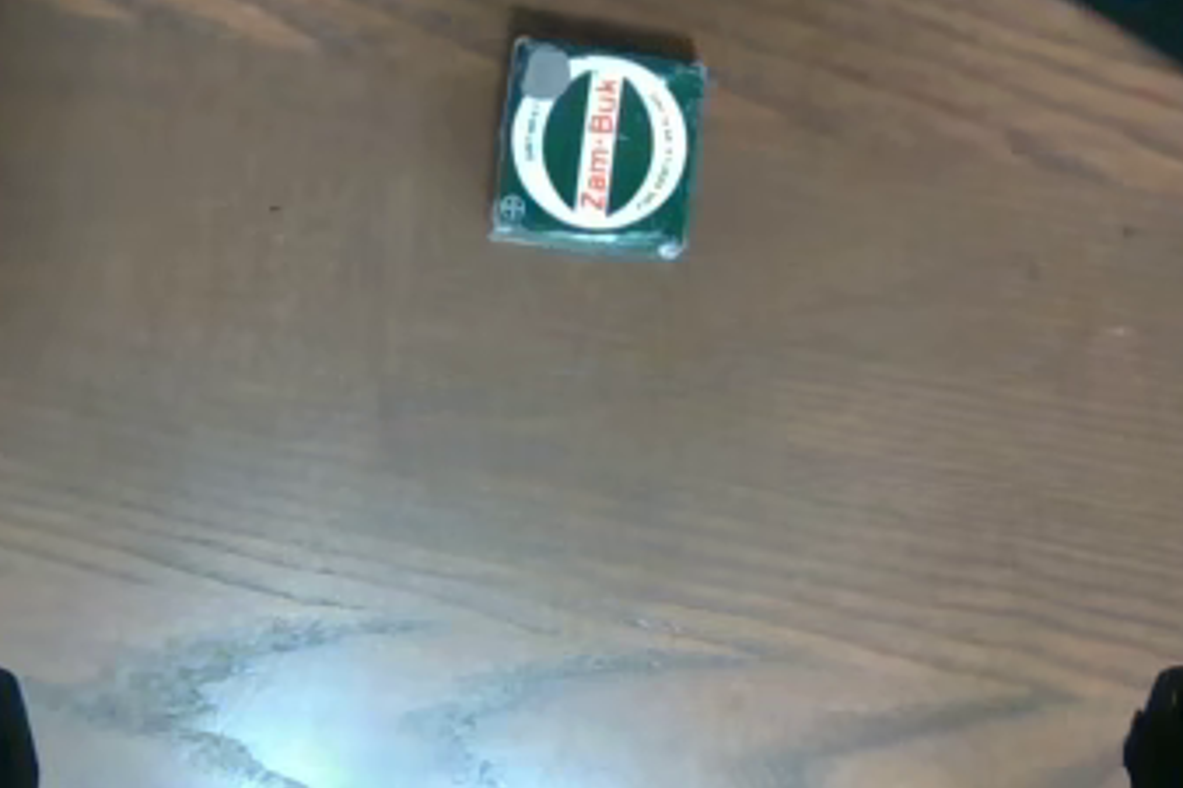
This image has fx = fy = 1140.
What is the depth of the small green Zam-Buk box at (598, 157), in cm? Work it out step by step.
Physical size ~ 6.5 cm
Endpoints: (587, 251), (611, 50)
Apparent size = sqrt((611 - 587)**2 + (251 - 50)**2) = 202 px
Distance = focal length * physical size / apparent size = 1140 * 6.5 / 202 = 36.7 cm
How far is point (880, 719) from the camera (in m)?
0.383
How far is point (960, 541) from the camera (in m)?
0.389
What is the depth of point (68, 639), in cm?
36.0
